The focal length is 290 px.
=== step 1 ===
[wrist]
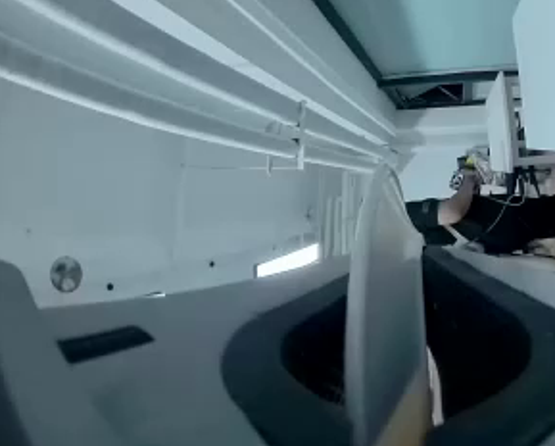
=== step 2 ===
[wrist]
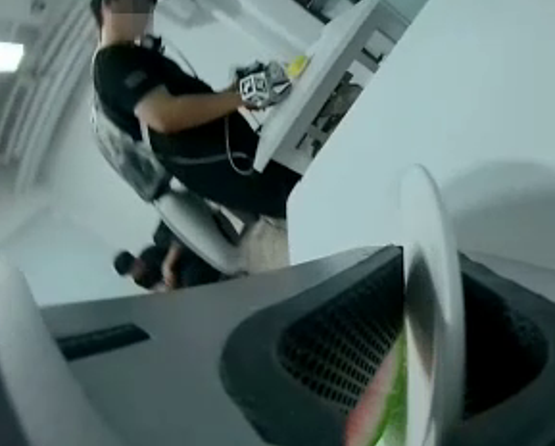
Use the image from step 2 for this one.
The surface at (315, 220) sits 1 foot from the camera.
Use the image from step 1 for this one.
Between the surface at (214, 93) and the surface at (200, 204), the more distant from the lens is the surface at (200, 204).
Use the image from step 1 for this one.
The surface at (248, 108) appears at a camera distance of 5 feet.
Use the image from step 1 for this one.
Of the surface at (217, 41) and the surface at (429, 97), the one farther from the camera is the surface at (429, 97).
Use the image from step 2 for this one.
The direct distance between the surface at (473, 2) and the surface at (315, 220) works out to 1 foot.
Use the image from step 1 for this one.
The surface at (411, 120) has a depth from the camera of 10 feet.
